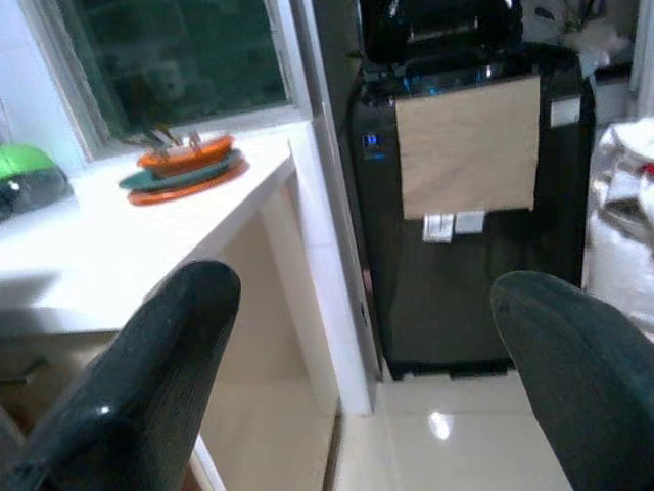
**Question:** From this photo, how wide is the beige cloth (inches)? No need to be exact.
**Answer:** 12

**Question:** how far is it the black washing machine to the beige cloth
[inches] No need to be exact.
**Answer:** 6

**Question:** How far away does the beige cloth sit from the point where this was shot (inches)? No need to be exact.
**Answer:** 37

